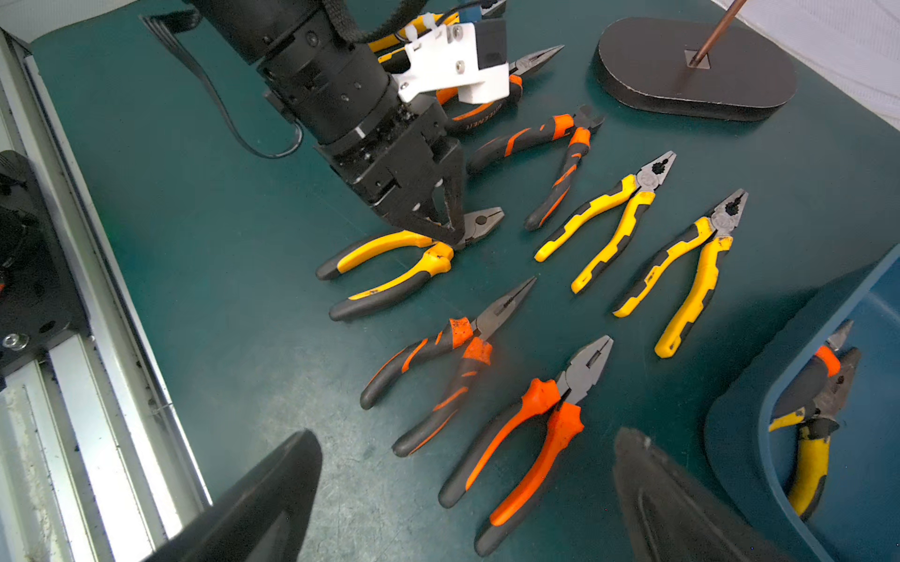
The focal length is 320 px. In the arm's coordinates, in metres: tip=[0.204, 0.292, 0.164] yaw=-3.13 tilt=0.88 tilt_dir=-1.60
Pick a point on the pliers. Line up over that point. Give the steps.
Pliers: pixel (558, 395)
Where the gripper would land: (450, 437)
Gap right in the picture ≈ 0.079 m
Gap up in the picture ≈ 0.028 m
Picture right, in the arm's axes = (cos(yaw), sin(yaw)) = (cos(-3.13), sin(-3.13)) = (-1.000, -0.012)
Picture up, in the arm's axes = (-sin(yaw), cos(yaw)) = (0.012, -1.000)
Move = gap right × picture right + gap up × picture up = 0.079 × (-1.000, -0.012) + 0.028 × (0.012, -1.000) = (-0.079, -0.029) m
Goal = tip + move = (0.204, 0.292) + (-0.079, -0.029) = (0.125, 0.263) m
Distance to move = √((-0.079)² + (-0.029)²) = 0.084 m
Lined up before the move (within 0.02 m)? 0.084 ≥ 0.02, so no
